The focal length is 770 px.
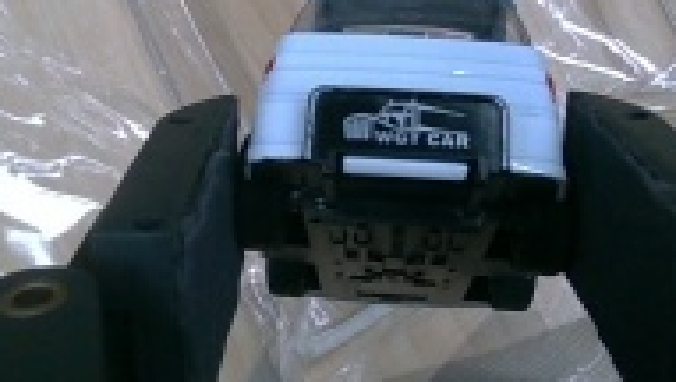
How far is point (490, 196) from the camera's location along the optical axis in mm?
94

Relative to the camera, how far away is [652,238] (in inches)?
3.06

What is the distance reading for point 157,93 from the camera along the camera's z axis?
0.277m

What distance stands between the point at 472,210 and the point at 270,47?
199 mm

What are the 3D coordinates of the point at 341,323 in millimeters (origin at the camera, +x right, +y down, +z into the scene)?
(1, 46, 281)

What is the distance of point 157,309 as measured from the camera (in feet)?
0.241

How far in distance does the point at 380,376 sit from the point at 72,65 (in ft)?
0.513

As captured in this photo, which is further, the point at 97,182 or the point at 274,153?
the point at 97,182

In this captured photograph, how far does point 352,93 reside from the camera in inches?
3.75

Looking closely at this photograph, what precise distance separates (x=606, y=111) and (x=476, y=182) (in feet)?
0.065

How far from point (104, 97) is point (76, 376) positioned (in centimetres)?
23.1

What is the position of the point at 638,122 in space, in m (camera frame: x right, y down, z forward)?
(0.037, -0.009, 0.093)

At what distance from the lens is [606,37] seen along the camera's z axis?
29.5 centimetres

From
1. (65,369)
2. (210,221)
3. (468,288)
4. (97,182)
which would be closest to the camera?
(65,369)

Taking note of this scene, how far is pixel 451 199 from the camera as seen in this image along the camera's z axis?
93 millimetres

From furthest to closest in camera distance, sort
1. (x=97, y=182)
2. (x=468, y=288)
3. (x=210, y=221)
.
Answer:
(x=97, y=182) → (x=468, y=288) → (x=210, y=221)

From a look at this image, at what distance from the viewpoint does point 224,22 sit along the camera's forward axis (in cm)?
28.0

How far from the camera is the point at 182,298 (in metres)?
0.074

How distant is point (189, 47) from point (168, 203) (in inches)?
8.37

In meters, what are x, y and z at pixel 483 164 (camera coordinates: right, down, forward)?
(0.017, -0.003, 0.091)

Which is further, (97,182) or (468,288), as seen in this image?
(97,182)
